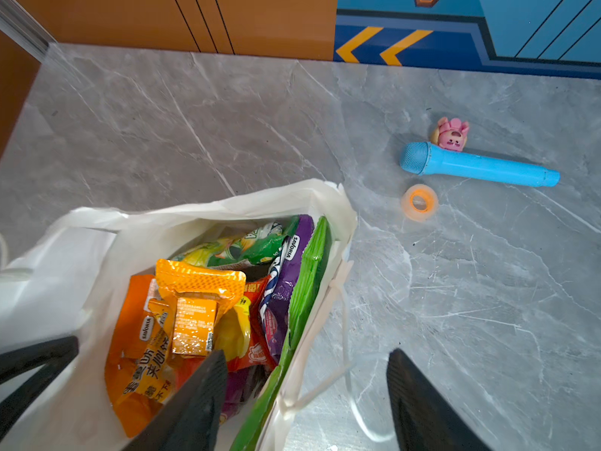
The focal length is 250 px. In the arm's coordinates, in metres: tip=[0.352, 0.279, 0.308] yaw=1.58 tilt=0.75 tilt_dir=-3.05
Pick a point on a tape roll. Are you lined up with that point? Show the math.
Tape roll: at (420, 202)
Going straight down, the gripper lands at: (310, 339)
Gap right in the picture ≈ 0.165 m
Gap up in the picture ≈ 0.154 m
Picture right, in the arm's axes = (cos(yaw), sin(yaw)) = (cos(1.58), sin(1.58)) = (-0.009, 1.000)
Picture up, in the arm's axes = (-sin(yaw), cos(yaw)) = (-1.000, -0.009)
Move = gap right × picture right + gap up × picture up = 0.165 × (-0.009, 1.000) + 0.154 × (-1.000, -0.009) = (-0.155, 0.164) m
New position = tip + move = (0.352, 0.279) + (-0.155, 0.164) = (0.197, 0.443) m
Distance to move = √((-0.155)² + 0.164²) = 0.226 m
Lined up (within 0.02 m)? 0.226 ≥ 0.02, so no
